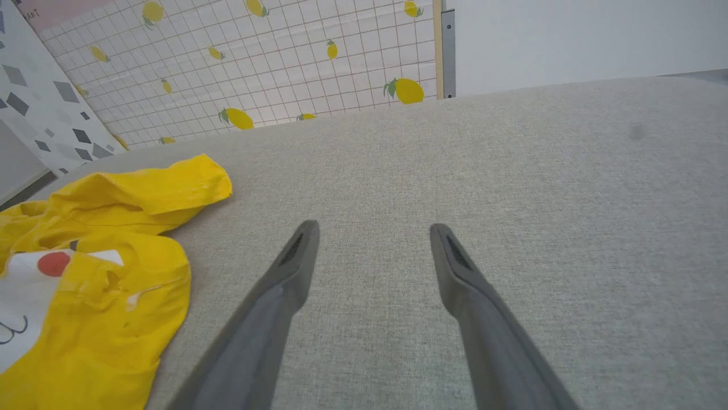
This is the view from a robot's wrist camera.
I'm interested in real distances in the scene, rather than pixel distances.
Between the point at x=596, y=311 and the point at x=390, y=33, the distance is 32.1 in.
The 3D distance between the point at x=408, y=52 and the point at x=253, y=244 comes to 30.1 in.
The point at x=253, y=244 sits 8.3 in from the camera.
